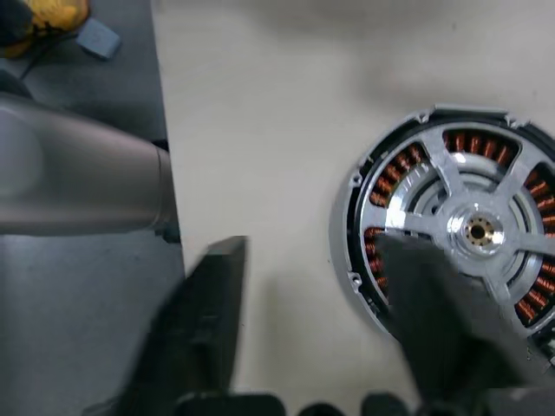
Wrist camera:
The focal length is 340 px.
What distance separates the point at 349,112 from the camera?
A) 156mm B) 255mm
A
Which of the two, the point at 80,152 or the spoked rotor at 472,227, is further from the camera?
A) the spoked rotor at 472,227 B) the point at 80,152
B
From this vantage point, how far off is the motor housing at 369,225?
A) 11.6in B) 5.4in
B
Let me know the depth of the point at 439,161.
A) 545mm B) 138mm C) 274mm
B
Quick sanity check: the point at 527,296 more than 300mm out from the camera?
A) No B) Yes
A
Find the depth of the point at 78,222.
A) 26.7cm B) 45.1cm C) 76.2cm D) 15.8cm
A
